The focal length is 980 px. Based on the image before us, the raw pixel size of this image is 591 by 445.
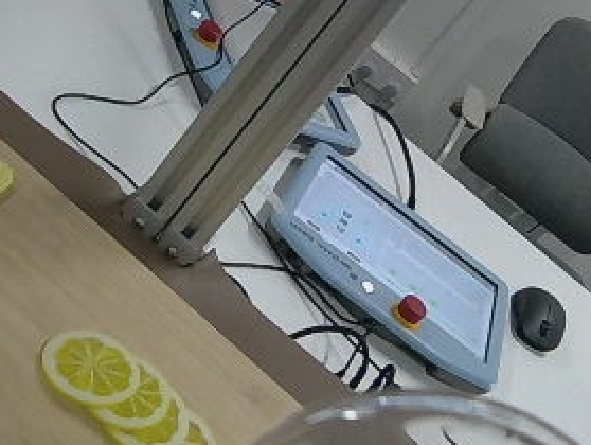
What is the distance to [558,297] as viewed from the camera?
4.401 ft

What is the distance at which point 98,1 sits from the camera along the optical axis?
1.151 meters

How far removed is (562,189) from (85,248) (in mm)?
1662

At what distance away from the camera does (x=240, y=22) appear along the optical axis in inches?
49.72

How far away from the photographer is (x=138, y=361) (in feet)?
2.010

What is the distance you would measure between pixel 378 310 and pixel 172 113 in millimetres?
314

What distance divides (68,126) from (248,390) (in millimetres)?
397

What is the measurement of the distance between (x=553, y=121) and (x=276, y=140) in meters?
1.633

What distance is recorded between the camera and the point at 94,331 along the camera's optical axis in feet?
2.027

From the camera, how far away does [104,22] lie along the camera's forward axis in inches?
44.24

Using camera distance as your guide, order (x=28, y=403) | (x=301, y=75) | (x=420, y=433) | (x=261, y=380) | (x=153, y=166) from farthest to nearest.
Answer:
(x=153, y=166) > (x=261, y=380) > (x=301, y=75) > (x=28, y=403) > (x=420, y=433)

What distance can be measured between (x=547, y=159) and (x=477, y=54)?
523 millimetres

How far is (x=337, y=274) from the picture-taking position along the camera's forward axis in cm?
100.1

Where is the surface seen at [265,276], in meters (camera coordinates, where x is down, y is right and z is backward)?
(0.053, -0.029, -0.976)

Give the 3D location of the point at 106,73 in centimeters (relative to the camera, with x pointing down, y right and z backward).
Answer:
(-16.1, -20.3, -105.5)

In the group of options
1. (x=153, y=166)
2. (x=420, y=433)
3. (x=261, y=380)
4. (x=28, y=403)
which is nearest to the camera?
(x=420, y=433)

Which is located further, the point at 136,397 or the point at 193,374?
the point at 193,374

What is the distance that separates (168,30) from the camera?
120.2cm

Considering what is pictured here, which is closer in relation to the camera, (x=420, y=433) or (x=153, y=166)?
(x=420, y=433)

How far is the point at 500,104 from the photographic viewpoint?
217.2 cm

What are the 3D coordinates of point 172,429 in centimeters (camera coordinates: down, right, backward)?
(12.2, -7.3, -59.2)

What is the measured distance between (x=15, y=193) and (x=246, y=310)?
19.1 centimetres
